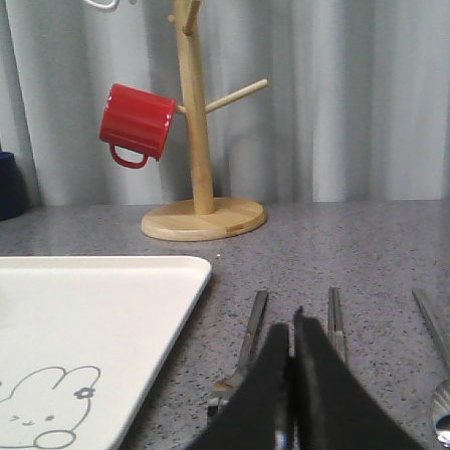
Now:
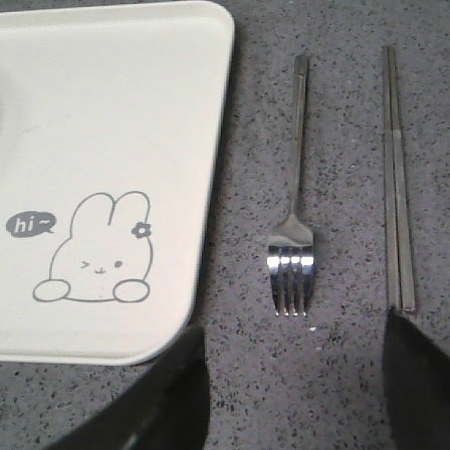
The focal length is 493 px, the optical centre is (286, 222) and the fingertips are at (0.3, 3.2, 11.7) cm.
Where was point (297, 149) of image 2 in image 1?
[250, 339]
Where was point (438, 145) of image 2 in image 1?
[375, 344]
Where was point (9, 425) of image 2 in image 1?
out of view
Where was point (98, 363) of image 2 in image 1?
out of view
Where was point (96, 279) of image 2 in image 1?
[21, 430]
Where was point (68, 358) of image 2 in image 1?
out of view
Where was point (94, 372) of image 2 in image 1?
out of view
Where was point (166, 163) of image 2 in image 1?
[126, 348]
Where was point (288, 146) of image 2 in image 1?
[242, 341]
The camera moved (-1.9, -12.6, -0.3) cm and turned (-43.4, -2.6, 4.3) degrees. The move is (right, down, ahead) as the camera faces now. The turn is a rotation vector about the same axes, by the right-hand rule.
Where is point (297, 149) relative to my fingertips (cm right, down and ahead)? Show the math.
In image 1: (250, 339)
Lens distortion: small
Corrected for the turn = (250, 339) rotated by (43.4, 2.6, -4.3) degrees = (265, -61)
Parallax in y = -61 − 149 = -210 px
Pixels from centre = -61 − 222 = -283 px
Depth = (focal length × move down − pixels from centre × move ahead) / parallax = (493 × (-12.6) − (-283) × (-0.3)) / (-210) = (-6211.8 − 84.9) / (-210) = -6296.7 / (-210) = 30.0 cm
Right of the camera = (x − centre x) × depth / focal length = (297 − 286) × 30.0 / 493 = 0.7 cm
Down from the camera = (y − centre y) × depth / focal length = (149 − 222) × 30.0 / 493 = -4.4 cm
From the fingertips = (right, down, depth) − fingertips = (0.7, -4.4, 30.0) − (0.3, 3.2, 11.7) = (0.4, -7.6, 18.3) cm
Between the fingers? no
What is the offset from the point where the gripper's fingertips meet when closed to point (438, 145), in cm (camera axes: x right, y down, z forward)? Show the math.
In image 1: (375, 344)
Lens distortion: small
Corrected for the turn = (375, 344) rotated by (43.4, 2.6, -4.3) degrees = (406, -67)
Parallax in y = -67 − 145 = -212 px
Pixels from centre = -67 − 222 = -289 px
Depth = (focal length × move down − pixels from centre × move ahead) / parallax = (493 × (-12.6) − (-289) × (-0.3)) / (-212) = (-6211.8 − 86.7) / (-212) = -6298.5 / (-212) = 29.7 cm
Right of the camera = (x − centre x) × depth / focal length = (438 − 286) × 29.7 / 493 = 9.2 cm
Down from the camera = (y − centre y) × depth / focal length = (145 − 222) × 29.7 / 493 = -4.6 cm
From the fingertips = (right, down, depth) − fingertips = (9.2, -4.6, 29.7) − (0.3, 3.2, 11.7) = (8.9, -7.8, 18.0) cm
Between the fingers? no
